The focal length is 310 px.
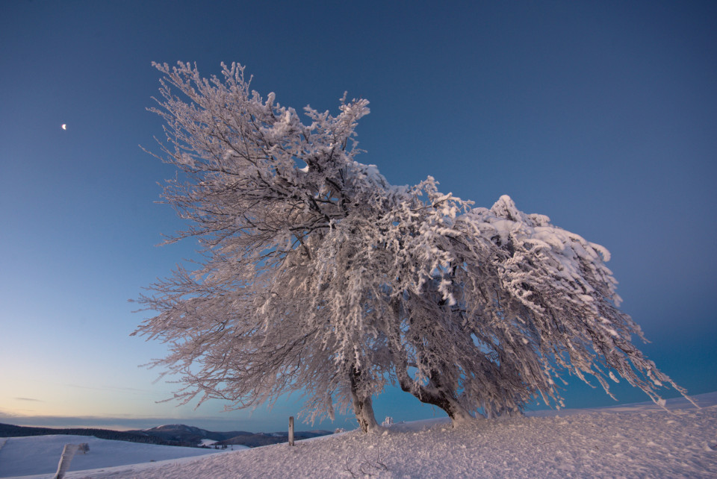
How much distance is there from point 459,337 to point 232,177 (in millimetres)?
6323

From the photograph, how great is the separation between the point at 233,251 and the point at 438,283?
5.40 metres

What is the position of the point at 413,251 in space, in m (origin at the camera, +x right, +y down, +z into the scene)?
(1.06, 0.24, 5.93)

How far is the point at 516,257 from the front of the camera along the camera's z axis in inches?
227

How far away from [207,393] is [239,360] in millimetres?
850

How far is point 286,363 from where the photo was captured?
714cm

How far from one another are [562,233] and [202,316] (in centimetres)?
796

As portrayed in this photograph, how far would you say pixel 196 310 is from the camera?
6996 millimetres

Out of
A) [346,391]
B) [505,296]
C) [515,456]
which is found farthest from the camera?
[346,391]

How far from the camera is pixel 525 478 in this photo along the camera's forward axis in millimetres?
3865

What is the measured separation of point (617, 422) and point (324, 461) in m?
5.99

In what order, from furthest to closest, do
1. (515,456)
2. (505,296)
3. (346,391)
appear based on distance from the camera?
(346,391) → (505,296) → (515,456)

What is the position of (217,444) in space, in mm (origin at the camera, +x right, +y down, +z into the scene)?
(-7023, 10228, 15328)

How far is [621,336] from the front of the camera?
17.3 ft

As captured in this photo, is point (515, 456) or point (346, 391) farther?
point (346, 391)

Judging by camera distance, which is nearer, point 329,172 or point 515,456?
point 515,456

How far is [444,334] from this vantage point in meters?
7.07

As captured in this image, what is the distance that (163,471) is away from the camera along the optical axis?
577cm

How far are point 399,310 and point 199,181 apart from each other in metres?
5.64

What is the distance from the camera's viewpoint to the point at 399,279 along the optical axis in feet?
24.8

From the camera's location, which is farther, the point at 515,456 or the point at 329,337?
the point at 329,337

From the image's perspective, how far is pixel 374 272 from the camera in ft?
22.0

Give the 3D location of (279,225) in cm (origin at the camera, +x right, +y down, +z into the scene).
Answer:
(-199, -35, 775)
